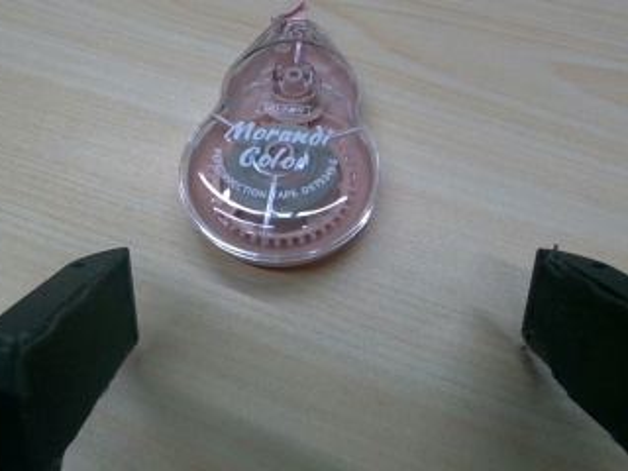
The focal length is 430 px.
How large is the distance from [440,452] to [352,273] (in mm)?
45

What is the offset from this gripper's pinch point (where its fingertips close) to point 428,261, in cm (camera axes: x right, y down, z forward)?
(2.7, 0.1, 0.1)

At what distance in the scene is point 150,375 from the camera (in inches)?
3.85

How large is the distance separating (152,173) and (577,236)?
12.1 centimetres

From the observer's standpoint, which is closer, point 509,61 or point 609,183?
point 609,183

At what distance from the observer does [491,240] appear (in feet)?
0.385

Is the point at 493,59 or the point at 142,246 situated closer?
the point at 142,246

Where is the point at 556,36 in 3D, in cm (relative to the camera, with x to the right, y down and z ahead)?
(8.6, -7.1, 15.6)

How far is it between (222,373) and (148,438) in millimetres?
21

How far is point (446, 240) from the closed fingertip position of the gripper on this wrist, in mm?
33

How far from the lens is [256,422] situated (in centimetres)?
9.4

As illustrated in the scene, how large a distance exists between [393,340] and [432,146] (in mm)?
61

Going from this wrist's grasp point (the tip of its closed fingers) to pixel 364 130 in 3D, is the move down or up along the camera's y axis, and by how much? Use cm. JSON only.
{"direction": "up", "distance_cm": 3.6}

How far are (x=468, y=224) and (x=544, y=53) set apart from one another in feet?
0.257

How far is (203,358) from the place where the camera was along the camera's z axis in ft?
0.328

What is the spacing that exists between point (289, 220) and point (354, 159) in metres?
0.026

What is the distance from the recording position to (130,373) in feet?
0.320

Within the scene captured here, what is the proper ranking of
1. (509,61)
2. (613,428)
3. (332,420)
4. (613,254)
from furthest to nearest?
(509,61) → (613,254) → (332,420) → (613,428)

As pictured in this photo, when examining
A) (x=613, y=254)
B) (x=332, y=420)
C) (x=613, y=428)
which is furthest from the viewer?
(x=613, y=254)

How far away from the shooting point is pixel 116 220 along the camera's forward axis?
11.5 cm

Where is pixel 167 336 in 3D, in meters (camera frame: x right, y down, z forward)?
(-0.036, 0.025, 0.102)

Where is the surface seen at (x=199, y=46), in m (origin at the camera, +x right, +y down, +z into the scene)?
(-0.041, -0.067, 0.148)

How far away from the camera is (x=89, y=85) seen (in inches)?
5.42

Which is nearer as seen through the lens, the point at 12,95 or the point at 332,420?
the point at 332,420

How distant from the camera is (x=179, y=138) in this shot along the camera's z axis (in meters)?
0.129

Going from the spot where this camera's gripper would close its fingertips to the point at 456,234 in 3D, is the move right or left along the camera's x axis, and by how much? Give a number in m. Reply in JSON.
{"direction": "right", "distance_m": 0.036}

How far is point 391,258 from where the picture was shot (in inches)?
4.47
